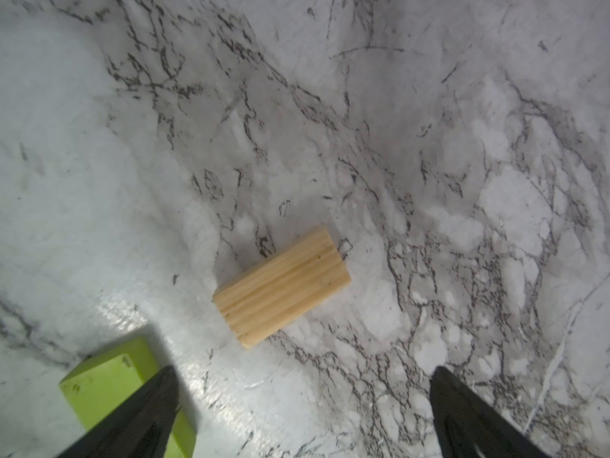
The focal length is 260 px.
distance from the lime green slab at pixel (x=108, y=381) to the tan slab at pixel (x=282, y=291), in cm? Round it. -> About 8 cm.
For this image, determine the depth of the lime green slab at pixel (x=108, y=381). Report lengths in cm. Round it. -> About 11 cm.
Give the depth of the tan slab at pixel (x=282, y=291) relative to the camera. Report lengths in cm. Round it. -> About 12 cm.
How much larger is the depth of the surface at (x=483, y=394) than that of the surface at (x=250, y=151), in cm? Round it. -> About 4 cm.
Checking: how far is the surface at (x=485, y=311) from my camera right now, in cm? Round it. -> About 16 cm.
